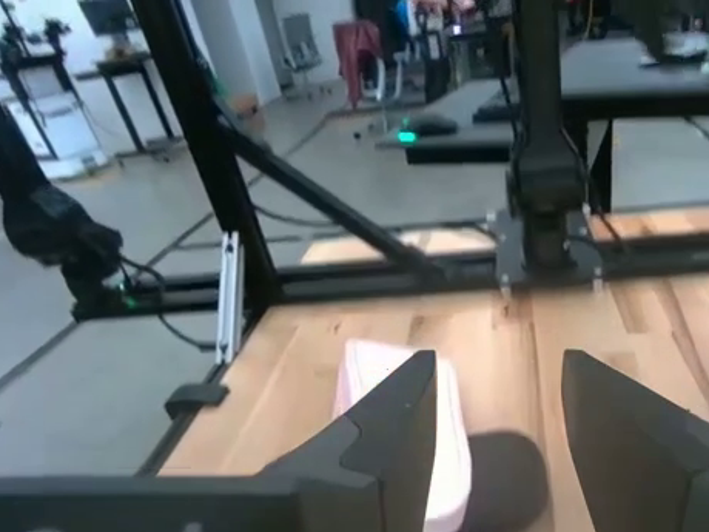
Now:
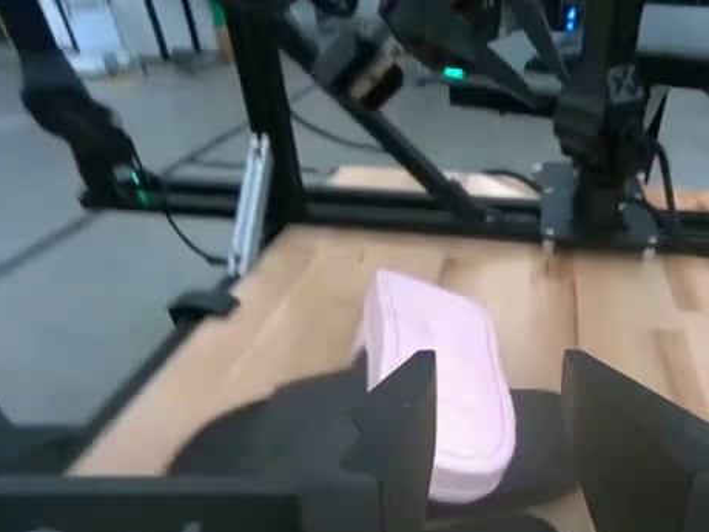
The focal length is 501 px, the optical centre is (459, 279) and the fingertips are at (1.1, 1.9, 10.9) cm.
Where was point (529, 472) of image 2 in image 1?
[494, 509]
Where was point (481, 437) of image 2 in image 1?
[440, 483]
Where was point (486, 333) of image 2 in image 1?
[448, 384]
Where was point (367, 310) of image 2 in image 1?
[340, 378]
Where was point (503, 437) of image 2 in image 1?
[461, 480]
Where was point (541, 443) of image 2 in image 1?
[502, 480]
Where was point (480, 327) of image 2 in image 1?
[443, 379]
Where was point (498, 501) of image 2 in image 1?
out of view
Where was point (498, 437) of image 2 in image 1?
[455, 481]
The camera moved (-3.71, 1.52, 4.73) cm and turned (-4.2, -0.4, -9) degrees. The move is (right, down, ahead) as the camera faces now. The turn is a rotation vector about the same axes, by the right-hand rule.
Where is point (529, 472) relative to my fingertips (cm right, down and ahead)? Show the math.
Same point in image 1: (494, 509)
Lens distortion: small
With the camera's turn undone = (494, 509) rotated by (4.2, 0.4, 9) degrees = (464, 469)
Parallax in x = 464 - 529 = -65 px
Pixels from centre = 464 - 459 = 5 px
Depth = (focal length · move right - pixels from centre · move ahead) / parallax = (501 · (-3.71) - 5 · 4.73) / (-65) = (-1858.71 - 23.65) / (-65) = -1882.36 / (-65) = 29.0 cm
Right of the camera = (x - centre x) · depth / focal length = (529 - 459) · 29.0 / 501 = 4.1 cm
Down from the camera = (y - centre y) · depth / focal length = (472 - 279) · 29.0 / 501 = 11.2 cm
Offset = (right, down, depth) - fingertips = (4.1, 11.2, 29.0) - (1.1, 1.9, 10.9) = (3.0, 9.3, 18.1) cm
If I closed now, would that point be between the fingertips? no
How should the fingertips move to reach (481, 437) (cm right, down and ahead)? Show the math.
Same point in image 1: (440, 483)
Lens distortion: small
With the camera's turn undone = (440, 483) rotated by (4.2, 0.4, 9) degrees = (416, 436)
Parallax in x = 416 - 481 = -65 px
Pixels from centre = 416 - 459 = -43 px
Depth = (focal length · move right - pixels from centre · move ahead) / parallax = (501 · (-3.71) - (-43) · 4.73) / (-65) = (-1858.71 - (-203.39)) / (-65) = -1655.32 / (-65) = 25.5 cm
Right of the camera = (x - centre x) · depth / focal length = (481 - 459) · 25.5 / 501 = 1.1 cm
Down from the camera = (y - centre y) · depth / focal length = (437 - 279) · 25.5 / 501 = 8.0 cm
Offset = (right, down, depth) - fingertips = (1.1, 8.0, 25.5) - (1.1, 1.9, 10.9) = (0.0, 6.1, 14.6) cm
If I closed now, would that point be between the fingertips? no
